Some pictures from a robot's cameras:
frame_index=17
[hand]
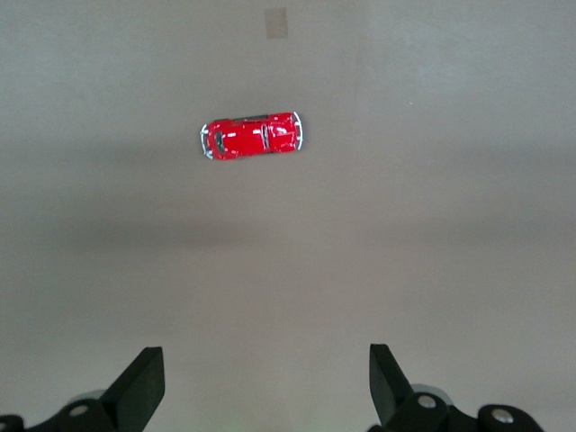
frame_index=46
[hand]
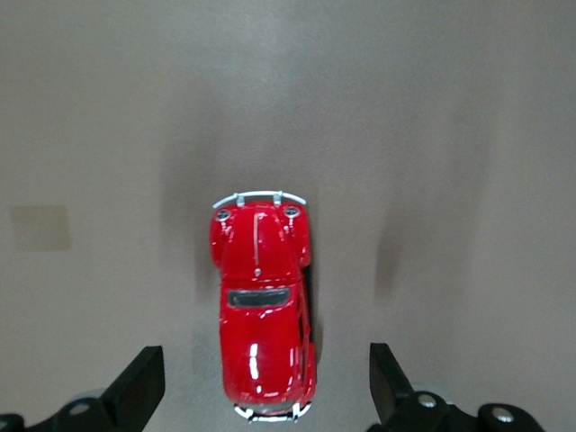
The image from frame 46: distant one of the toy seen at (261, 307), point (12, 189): point (12, 189)
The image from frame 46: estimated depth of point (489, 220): 16.9cm
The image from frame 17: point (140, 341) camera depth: 51.2cm
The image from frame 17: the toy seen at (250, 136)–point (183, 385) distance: 40.4cm
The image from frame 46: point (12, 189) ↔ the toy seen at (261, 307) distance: 14.2cm
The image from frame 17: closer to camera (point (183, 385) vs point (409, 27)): point (409, 27)
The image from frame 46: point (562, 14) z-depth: 15.4cm
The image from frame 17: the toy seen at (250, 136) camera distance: 39.5cm
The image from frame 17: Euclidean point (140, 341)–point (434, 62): 54.1cm
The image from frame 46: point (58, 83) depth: 16.7cm
